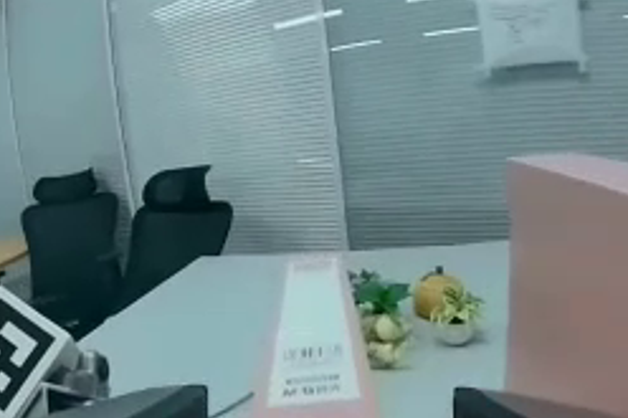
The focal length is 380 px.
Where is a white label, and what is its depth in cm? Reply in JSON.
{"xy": [315, 368], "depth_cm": 18.2}
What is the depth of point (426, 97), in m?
1.243
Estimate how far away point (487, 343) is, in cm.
56.7
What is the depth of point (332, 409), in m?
0.152
